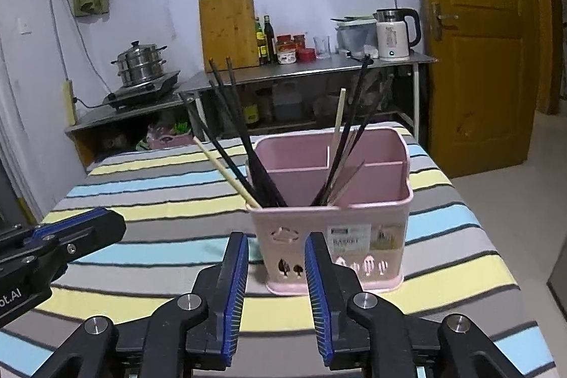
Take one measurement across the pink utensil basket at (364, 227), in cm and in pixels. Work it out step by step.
Real span ≈ 13.7 cm
Edges: (251, 215), (409, 207)
Span in the image = sqrt((409 - 251)^2 + (215 - 207)^2) = 158 px
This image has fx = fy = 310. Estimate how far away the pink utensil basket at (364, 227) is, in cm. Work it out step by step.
Distance = focal length * real span / span in the image = 310 * 13.7 / 158 = 26.9 cm
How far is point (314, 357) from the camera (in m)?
0.234
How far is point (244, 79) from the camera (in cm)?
131.0
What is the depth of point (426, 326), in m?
0.068
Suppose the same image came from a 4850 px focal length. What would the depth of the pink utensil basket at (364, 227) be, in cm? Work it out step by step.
Distance = focal length * real span / span in the image = 4850 * 13.7 / 158 = 420.5 cm
